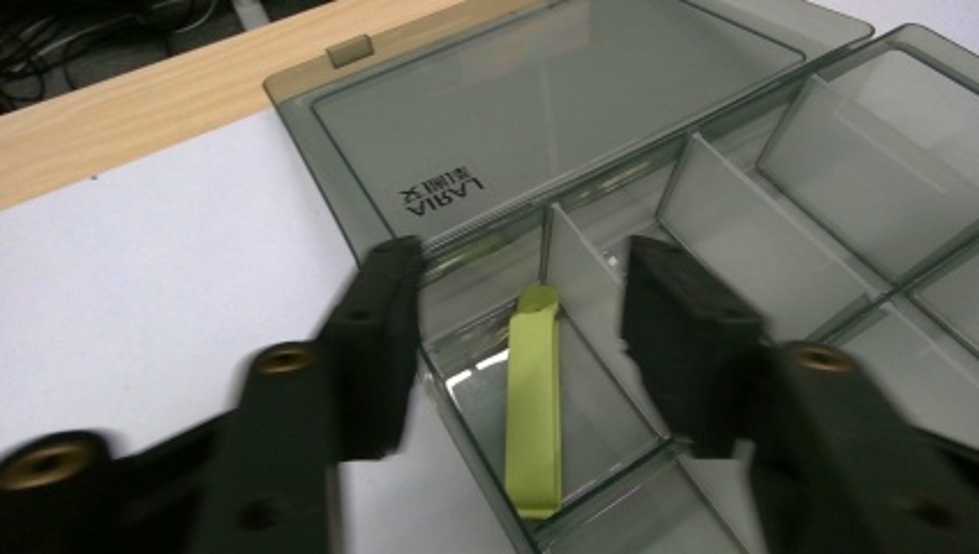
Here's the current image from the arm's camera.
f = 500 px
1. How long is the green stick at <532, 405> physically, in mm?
67
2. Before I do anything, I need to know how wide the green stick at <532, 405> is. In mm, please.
14
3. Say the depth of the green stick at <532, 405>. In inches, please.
5
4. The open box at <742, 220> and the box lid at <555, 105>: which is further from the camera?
box lid
